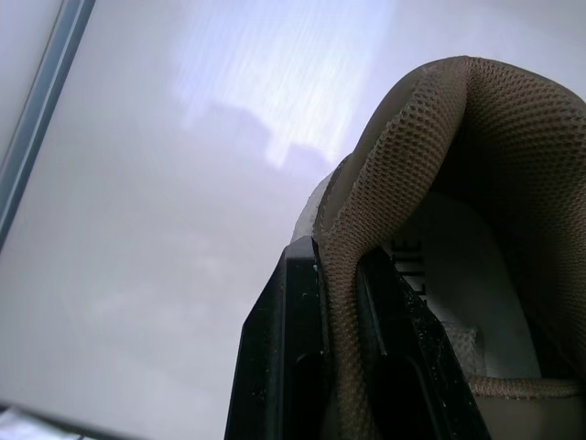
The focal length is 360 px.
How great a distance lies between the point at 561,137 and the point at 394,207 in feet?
0.116

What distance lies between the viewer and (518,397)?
0.259ft

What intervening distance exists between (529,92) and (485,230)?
1.86 inches

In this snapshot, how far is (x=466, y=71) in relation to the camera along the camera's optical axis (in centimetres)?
7.6

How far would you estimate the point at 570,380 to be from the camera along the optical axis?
8.7 centimetres

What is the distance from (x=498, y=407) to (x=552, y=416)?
13mm

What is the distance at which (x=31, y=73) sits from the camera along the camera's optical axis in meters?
0.588

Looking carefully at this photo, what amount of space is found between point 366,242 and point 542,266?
0.050 metres

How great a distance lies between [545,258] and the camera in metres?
0.089

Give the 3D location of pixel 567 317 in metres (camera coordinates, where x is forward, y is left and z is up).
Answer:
(0.088, -0.067, -0.024)

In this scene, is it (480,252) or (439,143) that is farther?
(480,252)

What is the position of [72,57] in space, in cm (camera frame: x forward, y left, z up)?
(59.5, 36.9, 27.3)

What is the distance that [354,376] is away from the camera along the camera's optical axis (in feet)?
0.218

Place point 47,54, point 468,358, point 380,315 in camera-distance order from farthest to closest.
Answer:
point 47,54 > point 468,358 > point 380,315

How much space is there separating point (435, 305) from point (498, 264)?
2.4cm

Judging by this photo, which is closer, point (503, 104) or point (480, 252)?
point (503, 104)

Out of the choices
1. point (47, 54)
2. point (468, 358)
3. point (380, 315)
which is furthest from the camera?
point (47, 54)

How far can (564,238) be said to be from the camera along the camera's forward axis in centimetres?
8.0

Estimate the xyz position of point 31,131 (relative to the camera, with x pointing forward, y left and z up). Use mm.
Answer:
(594, 437, 149)

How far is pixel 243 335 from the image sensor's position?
0.065 m

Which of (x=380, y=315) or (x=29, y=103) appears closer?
(x=380, y=315)

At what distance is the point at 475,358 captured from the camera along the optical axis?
9.9cm

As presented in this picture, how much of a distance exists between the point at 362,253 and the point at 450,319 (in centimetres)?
4.7
